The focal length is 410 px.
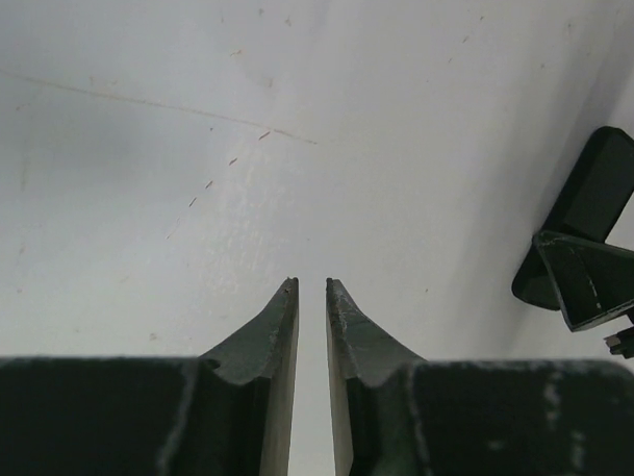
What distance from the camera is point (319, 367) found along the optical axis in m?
0.263

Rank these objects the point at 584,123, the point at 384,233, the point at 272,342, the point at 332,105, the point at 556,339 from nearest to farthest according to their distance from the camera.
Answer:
1. the point at 272,342
2. the point at 332,105
3. the point at 384,233
4. the point at 584,123
5. the point at 556,339

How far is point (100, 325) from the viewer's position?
189 mm

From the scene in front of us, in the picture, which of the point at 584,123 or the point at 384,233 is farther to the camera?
the point at 584,123

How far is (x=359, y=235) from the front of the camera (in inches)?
9.48

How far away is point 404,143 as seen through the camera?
232mm

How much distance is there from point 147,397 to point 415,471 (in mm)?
23

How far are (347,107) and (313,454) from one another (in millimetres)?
240

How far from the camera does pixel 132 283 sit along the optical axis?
0.189 metres

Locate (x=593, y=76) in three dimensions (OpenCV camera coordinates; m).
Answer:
(0.198, -0.115, 0.286)

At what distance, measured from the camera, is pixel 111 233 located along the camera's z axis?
0.582 feet

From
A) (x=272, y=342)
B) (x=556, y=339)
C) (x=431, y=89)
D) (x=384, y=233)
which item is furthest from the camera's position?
(x=556, y=339)

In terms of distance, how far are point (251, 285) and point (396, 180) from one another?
10.3cm

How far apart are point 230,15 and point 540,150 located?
0.232 m

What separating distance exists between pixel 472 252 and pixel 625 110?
0.568ft

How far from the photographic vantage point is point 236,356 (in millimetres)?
78

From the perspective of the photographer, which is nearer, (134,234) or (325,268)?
(134,234)

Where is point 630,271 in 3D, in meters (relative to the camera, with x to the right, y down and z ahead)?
(0.203, 0.022, 0.259)

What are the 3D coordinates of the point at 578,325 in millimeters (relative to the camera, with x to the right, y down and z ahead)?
(181, 61, 278)

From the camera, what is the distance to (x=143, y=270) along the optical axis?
18.9 cm

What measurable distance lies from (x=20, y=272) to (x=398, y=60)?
20.3 cm

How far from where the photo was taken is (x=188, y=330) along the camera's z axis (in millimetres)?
211

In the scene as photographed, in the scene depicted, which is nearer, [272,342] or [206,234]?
[272,342]
